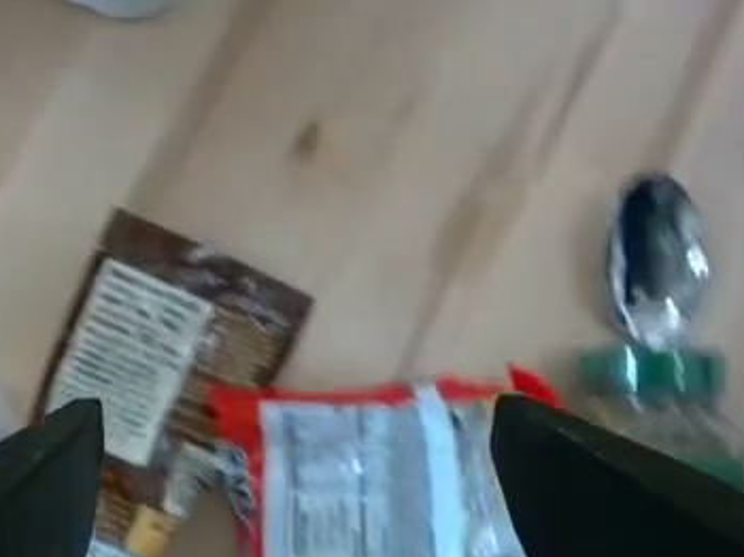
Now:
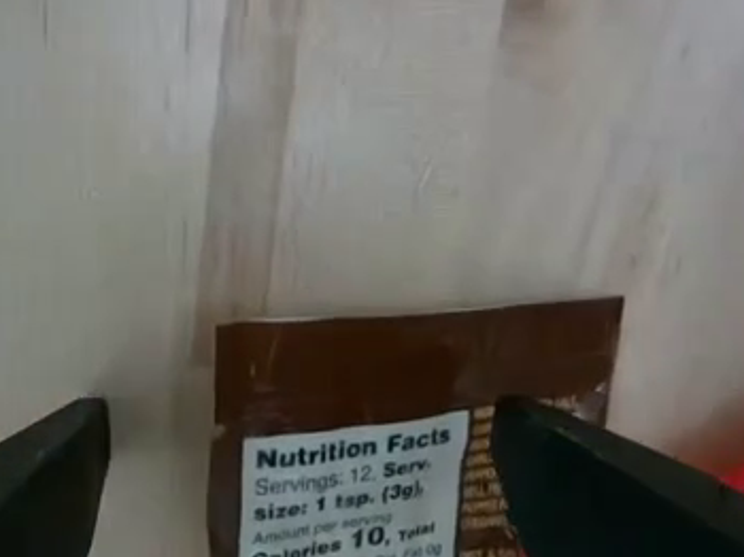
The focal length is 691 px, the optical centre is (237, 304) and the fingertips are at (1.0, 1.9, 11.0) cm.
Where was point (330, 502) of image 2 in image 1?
[133, 308]
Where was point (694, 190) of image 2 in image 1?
[363, 264]
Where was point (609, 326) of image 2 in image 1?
[306, 310]
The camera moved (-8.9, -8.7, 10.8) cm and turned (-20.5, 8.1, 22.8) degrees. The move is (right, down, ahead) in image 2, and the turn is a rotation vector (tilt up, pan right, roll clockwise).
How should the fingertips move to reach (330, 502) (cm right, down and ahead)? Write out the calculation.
In image 1: (133, 308)
Lens distortion: small
With the camera's turn undone = (133, 308) rotated by (20.5, -8.1, -22.8) degrees = (-18, 119)
Parallax in y = 119 - 502 = -383 px
Pixels from centre = 119 - 304 = -185 px
Depth = (focal length * move down - pixels from centre * move ahead) / parallax = (691 * (-8.7) - (-185) * 10.8) / (-383) = (-6011.7 - (-1998)) / (-383) = -4013.7 / (-383) = 10.5 cm
Right of the camera = (x - centre x) * depth / focal length = (330 - 237) * 10.5 / 691 = 1.4 cm
Down from the camera = (y - centre y) * depth / focal length = (502 - 304) * 10.5 / 691 = 3.0 cm
Offset = (right, down, depth) - fingertips = (1.4, 3.0, 10.5) - (1.0, 1.9, 11.0) = (0.4, 1.1, -0.5) cm
Between the fingers? yes
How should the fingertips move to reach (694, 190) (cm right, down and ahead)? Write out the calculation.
In image 1: (363, 264)
Lens distortion: small
With the camera's turn undone = (363, 264) rotated by (20.5, -8.1, -22.8) degrees = (194, -24)
Parallax in x = 194 - 694 = -500 px
Pixels from centre = 194 - 237 = -43 px
Depth = (focal length * move right - pixels from centre * move ahead) / parallax = (691 * (-8.9) - (-43) * 10.8) / (-500) = (-6149.9 - (-464.4)) / (-500) = -5685.5 / (-500) = 11.4 cm
Right of the camera = (x - centre x) * depth / focal length = (694 - 237) * 11.4 / 691 = 7.5 cm
Down from the camera = (y - centre y) * depth / focal length = (190 - 304) * 11.4 / 691 = -1.9 cm
Offset = (right, down, depth) - fingertips = (7.5, -1.9, 11.4) - (1.0, 1.9, 11.0) = (6.5, -3.8, 0.4) cm
Between the fingers? no
